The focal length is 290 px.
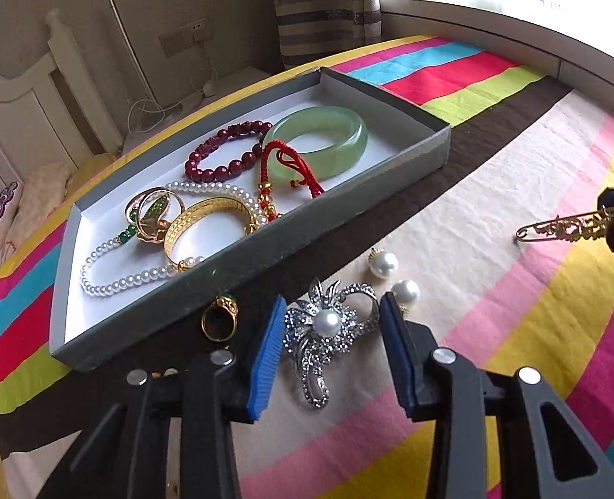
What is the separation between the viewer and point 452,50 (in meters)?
0.323

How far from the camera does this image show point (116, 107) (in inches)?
29.77

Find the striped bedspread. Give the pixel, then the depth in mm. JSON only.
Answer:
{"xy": [548, 346], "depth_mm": 96}

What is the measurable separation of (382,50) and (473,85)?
0.567 feet

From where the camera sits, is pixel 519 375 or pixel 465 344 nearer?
pixel 519 375

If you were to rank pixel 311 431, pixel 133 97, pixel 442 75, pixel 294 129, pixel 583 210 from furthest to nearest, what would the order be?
pixel 133 97 → pixel 442 75 → pixel 294 129 → pixel 583 210 → pixel 311 431

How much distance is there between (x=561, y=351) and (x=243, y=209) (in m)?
0.200

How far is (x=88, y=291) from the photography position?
174 millimetres

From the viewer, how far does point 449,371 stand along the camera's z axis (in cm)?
6.9

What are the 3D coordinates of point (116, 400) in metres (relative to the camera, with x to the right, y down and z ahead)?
(-0.054, 0.043, 0.061)

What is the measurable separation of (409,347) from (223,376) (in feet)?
0.183

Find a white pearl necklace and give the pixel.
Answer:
(145, 274)

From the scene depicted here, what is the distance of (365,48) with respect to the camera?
37.0cm

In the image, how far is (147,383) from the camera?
0.068 meters

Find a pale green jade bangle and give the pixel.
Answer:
(318,144)

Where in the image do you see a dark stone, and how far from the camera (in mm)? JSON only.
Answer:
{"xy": [221, 319], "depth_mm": 148}

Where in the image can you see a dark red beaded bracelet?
(226, 153)

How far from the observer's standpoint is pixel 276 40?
86.6 centimetres

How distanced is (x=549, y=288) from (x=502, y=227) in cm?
4.6

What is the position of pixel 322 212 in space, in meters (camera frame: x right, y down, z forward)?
(0.008, -0.019, 0.150)

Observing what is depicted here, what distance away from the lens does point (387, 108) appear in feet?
0.655

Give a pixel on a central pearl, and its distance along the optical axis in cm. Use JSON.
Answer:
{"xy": [327, 322], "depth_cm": 12.2}

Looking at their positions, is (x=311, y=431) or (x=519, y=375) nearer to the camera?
(x=519, y=375)
